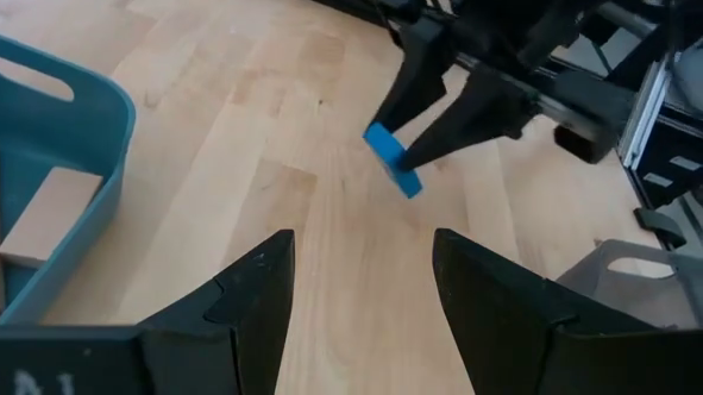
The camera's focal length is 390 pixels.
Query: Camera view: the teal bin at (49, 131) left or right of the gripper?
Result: Going by the photo, left.
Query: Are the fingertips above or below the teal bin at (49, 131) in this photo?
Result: In the photo, the fingertips are below the teal bin at (49, 131).
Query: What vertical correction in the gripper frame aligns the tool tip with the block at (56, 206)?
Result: Move the gripper 3.3 cm down.
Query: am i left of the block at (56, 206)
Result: No.
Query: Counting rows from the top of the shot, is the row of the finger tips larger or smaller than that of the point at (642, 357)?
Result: The row number is smaller for the finger tips.
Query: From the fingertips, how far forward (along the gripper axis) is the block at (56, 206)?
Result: 11.0 cm more.
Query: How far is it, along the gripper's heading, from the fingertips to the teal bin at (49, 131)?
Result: Still 14.1 cm.
